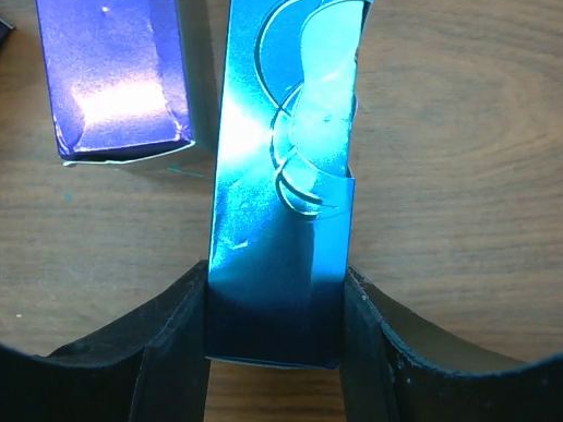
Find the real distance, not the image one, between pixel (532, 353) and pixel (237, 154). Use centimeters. 14.1 cm
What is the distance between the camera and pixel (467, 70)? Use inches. 6.5 in
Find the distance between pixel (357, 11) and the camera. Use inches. 4.9 in
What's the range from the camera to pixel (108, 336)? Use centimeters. 8.2 cm
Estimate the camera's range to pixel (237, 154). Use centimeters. 12.6 cm
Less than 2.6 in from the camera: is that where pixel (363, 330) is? no
